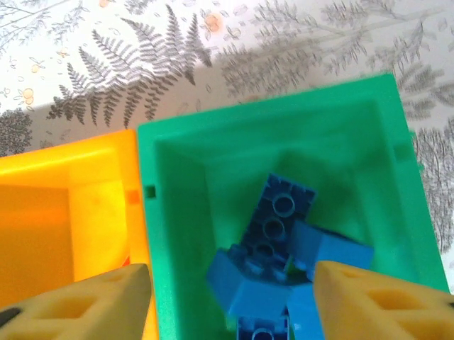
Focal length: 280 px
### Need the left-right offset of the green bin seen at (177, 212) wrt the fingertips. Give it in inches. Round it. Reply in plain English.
I need to move sideways to line up with the green bin seen at (177, 212), and the move is 1 inch to the left.

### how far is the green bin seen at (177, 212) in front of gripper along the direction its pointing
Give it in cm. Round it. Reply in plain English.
The fingertips would draw level with the green bin seen at (177, 212) after a forward move of 5 centimetres.

